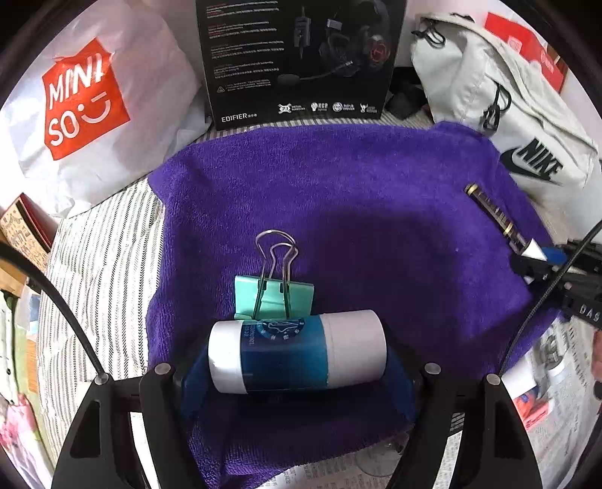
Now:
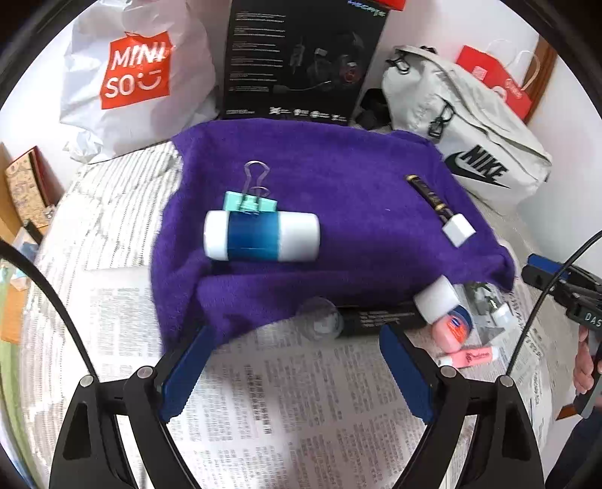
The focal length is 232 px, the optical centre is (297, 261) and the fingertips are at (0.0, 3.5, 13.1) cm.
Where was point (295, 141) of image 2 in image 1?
[317, 154]
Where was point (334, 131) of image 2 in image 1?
[368, 134]
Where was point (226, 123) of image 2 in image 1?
[220, 143]
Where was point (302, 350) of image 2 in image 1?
[347, 476]
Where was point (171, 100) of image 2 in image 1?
[136, 125]
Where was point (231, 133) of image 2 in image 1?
[229, 156]
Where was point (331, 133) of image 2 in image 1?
[366, 137]
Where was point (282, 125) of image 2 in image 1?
[297, 133]
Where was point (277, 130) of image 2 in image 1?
[291, 142]
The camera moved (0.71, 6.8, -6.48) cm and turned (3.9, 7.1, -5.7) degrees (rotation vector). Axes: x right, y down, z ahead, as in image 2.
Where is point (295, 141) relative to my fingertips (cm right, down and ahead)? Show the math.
Match in image 1: (317, 154)
Lens distortion: too large to triangulate
Depth by eye ≈ 24.9 cm
Right of the camera ≈ -0.3 cm
Down from the camera ≈ -14.3 cm
Offset = (right, down, depth) − fingertips = (-0.3, -14.3, 24.9) − (0.0, 3.5, 13.1) = (-0.3, -17.8, 11.8) cm
If I closed now, would that point be between the fingertips? no
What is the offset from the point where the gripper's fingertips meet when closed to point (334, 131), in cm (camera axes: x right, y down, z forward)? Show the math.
Match in image 1: (368, 134)
Lens distortion: too large to triangulate
Depth by eye ≈ 25.3 cm
Right of the camera ≈ 4.6 cm
Down from the camera ≈ -16.2 cm
Offset = (right, down, depth) − fingertips = (4.6, -16.2, 25.3) − (0.0, 3.5, 13.1) = (4.6, -19.7, 12.2) cm
If I closed now, would that point be between the fingertips? no
